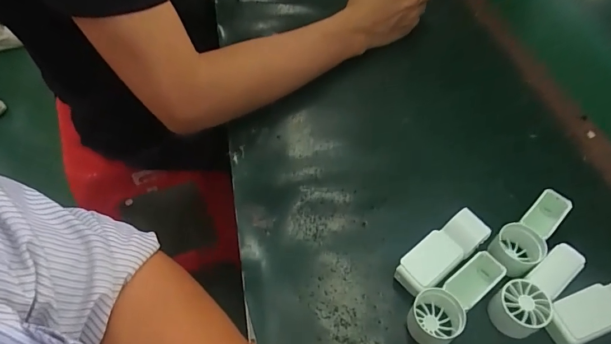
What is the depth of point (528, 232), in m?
0.36
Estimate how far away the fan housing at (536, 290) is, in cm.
34.4
